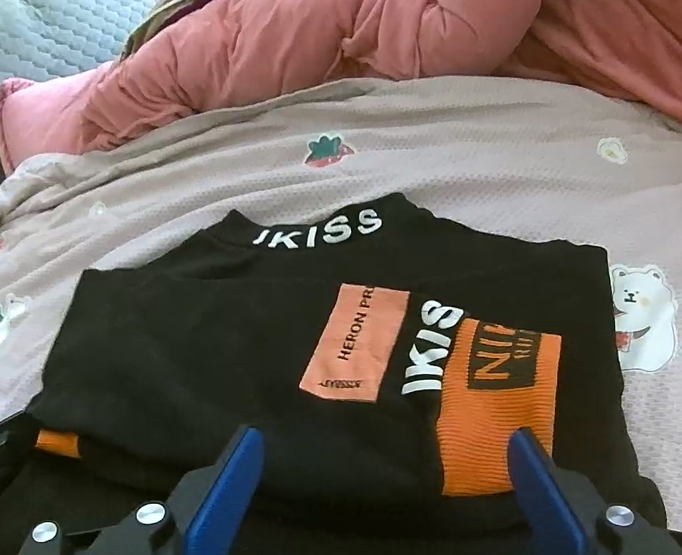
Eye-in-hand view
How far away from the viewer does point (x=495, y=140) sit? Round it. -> 36cm
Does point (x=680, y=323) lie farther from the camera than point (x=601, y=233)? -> No
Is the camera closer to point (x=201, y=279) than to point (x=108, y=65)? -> Yes
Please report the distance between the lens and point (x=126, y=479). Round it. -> 16cm
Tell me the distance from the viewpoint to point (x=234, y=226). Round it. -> 31cm
